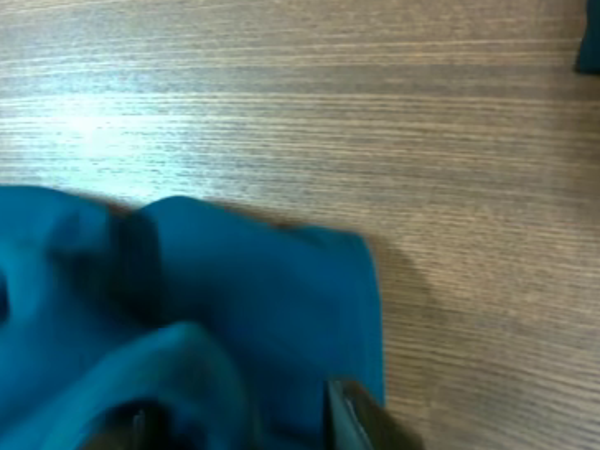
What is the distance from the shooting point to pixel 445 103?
241 mm

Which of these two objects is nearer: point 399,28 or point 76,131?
point 399,28

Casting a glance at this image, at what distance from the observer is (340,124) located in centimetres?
25.6

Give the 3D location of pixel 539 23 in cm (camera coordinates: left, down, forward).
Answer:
(-10.1, -8.5, 23.0)

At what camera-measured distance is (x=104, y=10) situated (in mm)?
300

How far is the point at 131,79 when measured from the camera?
293mm

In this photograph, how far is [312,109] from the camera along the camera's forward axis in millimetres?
260

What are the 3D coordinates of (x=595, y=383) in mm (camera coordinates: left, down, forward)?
(-117, 62, 223)

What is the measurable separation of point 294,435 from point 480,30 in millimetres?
199

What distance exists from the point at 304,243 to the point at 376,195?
40 millimetres

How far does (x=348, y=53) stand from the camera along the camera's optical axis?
25.5cm

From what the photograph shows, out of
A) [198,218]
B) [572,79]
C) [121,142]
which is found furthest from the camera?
[121,142]

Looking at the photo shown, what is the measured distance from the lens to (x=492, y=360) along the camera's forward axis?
23.5 cm

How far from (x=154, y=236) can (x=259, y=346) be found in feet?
0.257

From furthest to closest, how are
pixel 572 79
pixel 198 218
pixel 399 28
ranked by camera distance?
1. pixel 198 218
2. pixel 399 28
3. pixel 572 79

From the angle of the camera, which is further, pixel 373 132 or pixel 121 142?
pixel 121 142

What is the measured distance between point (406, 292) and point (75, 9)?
25.1 centimetres

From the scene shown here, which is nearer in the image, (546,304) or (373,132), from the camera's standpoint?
(546,304)

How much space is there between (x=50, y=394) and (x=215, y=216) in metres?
0.117

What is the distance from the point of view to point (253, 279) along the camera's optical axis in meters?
0.259

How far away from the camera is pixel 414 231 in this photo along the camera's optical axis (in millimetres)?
245

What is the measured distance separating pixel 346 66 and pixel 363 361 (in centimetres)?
13.8

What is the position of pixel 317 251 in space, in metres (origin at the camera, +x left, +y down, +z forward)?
(-0.008, 0.012, 0.252)
